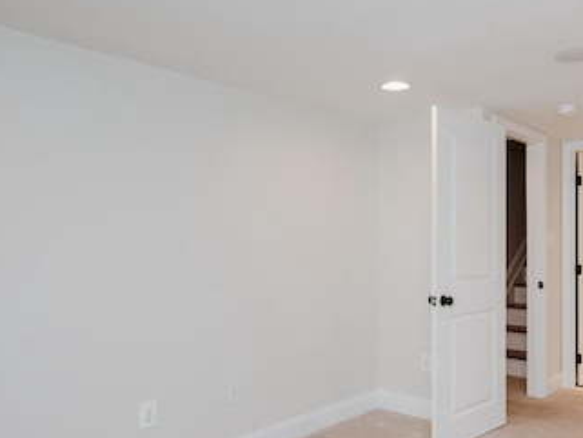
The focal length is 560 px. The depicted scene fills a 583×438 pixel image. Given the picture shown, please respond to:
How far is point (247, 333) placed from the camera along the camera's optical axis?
346cm

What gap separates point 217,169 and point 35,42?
3.38 ft

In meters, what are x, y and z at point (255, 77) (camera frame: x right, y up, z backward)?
(-0.18, 0.77, -3.25)

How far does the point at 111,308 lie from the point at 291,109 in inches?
64.6

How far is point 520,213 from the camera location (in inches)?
238

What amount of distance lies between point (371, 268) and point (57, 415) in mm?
2275

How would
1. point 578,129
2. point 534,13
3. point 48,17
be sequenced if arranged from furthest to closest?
point 578,129
point 48,17
point 534,13

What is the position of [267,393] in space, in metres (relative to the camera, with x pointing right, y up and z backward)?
(-0.13, -1.09, -3.54)

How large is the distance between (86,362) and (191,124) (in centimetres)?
133

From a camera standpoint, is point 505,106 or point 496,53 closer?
point 496,53

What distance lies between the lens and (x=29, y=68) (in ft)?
9.12

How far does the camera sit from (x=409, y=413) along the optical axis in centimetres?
396

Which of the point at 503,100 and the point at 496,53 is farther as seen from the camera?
the point at 503,100

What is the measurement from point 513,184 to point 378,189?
101 inches

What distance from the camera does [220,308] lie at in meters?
3.34

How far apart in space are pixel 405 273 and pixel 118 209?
2.04 metres

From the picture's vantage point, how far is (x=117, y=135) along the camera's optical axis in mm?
3010

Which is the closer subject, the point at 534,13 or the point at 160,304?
the point at 534,13

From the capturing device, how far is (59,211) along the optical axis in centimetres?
282

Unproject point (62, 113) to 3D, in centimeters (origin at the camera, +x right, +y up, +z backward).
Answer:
(-101, 47, -286)

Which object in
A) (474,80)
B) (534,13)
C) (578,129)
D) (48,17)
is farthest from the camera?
(578,129)

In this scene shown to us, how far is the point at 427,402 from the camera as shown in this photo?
3875mm

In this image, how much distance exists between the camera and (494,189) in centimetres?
362
